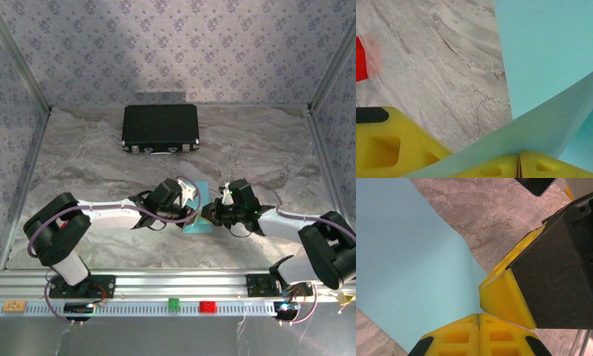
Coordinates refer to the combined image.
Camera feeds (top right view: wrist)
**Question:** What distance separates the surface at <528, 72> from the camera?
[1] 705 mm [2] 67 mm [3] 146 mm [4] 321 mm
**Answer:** 3

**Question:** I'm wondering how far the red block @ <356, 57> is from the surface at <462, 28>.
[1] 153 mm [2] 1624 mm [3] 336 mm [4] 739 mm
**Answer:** 3

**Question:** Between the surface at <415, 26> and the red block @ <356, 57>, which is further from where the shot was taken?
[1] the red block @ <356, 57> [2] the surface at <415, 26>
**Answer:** 1

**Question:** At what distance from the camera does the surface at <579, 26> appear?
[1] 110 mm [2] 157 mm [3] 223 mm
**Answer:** 1

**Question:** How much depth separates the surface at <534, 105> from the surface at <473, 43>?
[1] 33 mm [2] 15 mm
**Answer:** 1

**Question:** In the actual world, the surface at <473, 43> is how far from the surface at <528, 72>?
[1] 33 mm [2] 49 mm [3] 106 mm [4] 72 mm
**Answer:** 2

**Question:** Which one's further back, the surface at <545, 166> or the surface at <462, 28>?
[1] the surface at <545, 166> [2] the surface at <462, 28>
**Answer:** 2

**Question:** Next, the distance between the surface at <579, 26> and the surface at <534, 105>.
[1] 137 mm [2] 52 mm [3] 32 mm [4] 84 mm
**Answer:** 2

